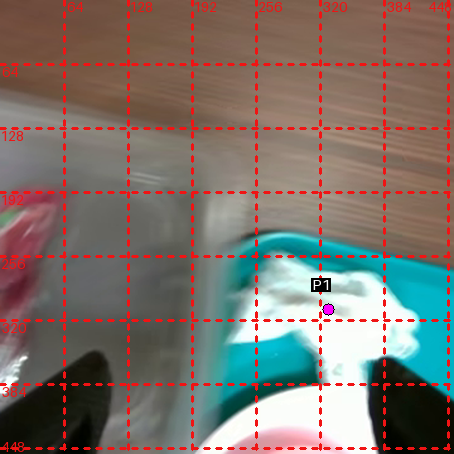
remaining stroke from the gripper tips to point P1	13.2 centimeters
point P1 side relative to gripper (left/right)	right
